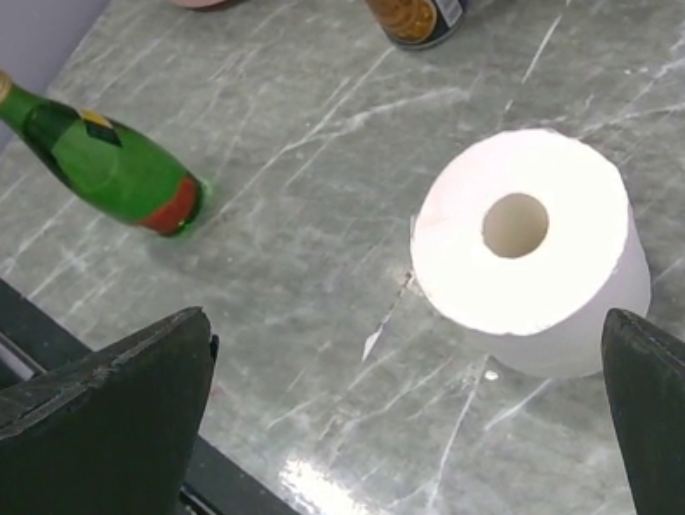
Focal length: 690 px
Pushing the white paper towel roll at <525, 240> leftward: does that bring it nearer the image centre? yes
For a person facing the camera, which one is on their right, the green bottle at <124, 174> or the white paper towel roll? the green bottle
